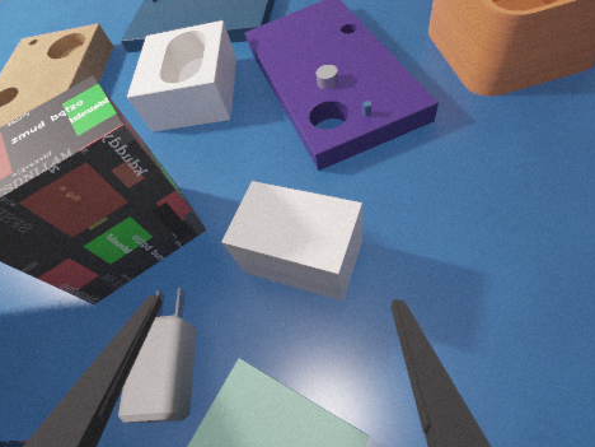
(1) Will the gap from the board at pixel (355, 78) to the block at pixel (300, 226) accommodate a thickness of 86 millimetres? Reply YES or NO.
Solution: NO
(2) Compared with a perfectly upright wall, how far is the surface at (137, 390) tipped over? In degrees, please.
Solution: Around 90°
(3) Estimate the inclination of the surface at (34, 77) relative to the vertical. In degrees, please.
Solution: Around 90°
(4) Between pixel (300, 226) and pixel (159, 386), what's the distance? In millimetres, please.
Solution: Around 99 millimetres
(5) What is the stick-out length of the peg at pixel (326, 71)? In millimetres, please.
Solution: Around 9 millimetres
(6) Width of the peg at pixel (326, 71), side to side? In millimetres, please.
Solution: Around 15 millimetres
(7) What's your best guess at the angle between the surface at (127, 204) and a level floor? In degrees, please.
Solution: Around 90°
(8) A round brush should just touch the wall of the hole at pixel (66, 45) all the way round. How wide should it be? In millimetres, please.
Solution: Around 39 millimetres
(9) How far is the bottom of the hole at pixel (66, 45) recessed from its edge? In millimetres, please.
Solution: Around 12 millimetres
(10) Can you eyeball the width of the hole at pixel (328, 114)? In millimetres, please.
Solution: Around 27 millimetres
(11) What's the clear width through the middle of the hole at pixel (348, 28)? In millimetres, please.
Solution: Around 13 millimetres
